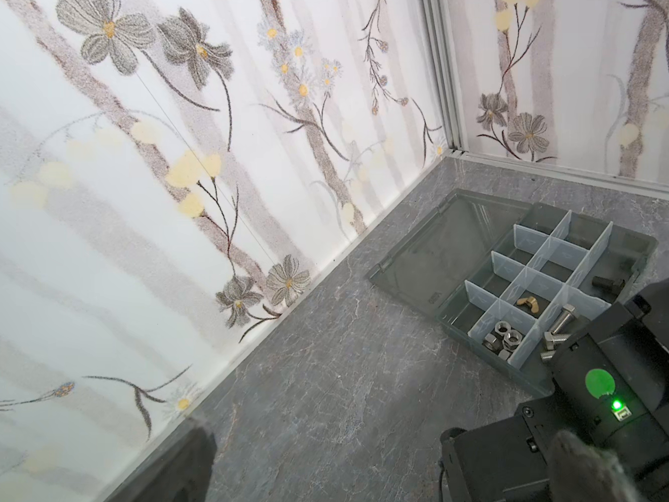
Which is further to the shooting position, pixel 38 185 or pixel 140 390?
pixel 140 390

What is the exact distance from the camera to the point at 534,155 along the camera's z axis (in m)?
0.753

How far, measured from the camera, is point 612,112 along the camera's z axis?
580mm

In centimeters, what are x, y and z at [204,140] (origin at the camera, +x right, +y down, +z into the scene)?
(-20.2, -16.5, 56.5)

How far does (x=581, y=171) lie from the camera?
2.217 feet

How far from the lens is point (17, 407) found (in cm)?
53.4

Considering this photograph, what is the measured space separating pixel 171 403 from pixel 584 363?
682mm

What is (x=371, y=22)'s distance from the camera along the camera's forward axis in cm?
67.4

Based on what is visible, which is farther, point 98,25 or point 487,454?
point 98,25

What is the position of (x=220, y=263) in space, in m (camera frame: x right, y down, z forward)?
(-0.200, 0.021, 0.641)

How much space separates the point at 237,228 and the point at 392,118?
0.425 m

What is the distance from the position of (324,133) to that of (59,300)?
490mm

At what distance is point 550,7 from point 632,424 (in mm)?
689

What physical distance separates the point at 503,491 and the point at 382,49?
746 mm

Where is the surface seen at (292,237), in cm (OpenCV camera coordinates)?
(-8.1, -2.6, 71.0)

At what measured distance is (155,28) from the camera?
0.491m

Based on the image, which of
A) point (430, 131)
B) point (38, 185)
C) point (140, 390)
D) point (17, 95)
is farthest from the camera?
point (430, 131)

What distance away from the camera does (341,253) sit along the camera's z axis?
0.789 metres

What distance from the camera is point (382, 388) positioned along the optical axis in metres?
0.514

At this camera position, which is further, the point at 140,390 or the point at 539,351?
the point at 140,390

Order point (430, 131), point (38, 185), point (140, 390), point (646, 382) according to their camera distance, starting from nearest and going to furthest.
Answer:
point (646, 382)
point (38, 185)
point (140, 390)
point (430, 131)

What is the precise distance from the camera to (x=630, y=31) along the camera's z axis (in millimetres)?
495

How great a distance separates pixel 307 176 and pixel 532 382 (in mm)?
516
